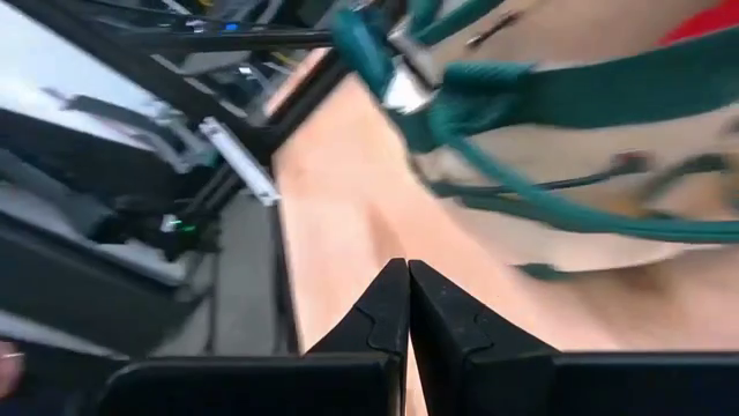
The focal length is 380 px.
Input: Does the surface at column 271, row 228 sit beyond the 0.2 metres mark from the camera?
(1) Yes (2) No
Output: (1) Yes
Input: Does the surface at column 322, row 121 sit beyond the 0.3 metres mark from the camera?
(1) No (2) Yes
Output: (2) Yes
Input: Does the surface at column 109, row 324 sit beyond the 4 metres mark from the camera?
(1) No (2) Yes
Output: (1) No
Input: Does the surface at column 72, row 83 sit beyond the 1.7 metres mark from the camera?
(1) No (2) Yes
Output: (2) Yes
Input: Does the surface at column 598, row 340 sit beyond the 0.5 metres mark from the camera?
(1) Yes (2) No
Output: (2) No
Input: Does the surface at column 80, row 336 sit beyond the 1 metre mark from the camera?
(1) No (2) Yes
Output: (2) Yes
